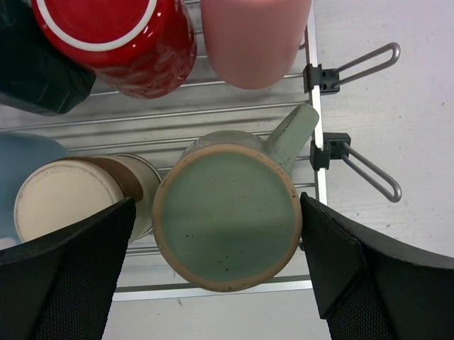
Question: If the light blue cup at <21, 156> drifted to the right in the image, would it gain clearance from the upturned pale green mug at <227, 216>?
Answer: no

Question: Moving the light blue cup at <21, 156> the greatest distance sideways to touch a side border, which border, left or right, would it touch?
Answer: right

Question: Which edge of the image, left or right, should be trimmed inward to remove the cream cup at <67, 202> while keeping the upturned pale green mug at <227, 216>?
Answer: left

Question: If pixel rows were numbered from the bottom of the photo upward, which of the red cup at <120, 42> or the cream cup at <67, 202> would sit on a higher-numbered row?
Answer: the red cup

